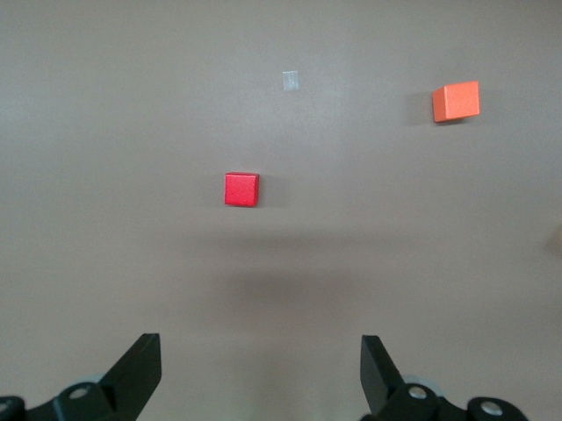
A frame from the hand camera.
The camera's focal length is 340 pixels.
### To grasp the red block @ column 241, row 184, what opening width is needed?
Best guess: 5.3 cm.

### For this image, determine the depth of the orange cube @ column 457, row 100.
The camera is 50.6 cm from the orange cube @ column 457, row 100.

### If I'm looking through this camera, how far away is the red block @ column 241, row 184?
Its depth is about 54.1 cm.

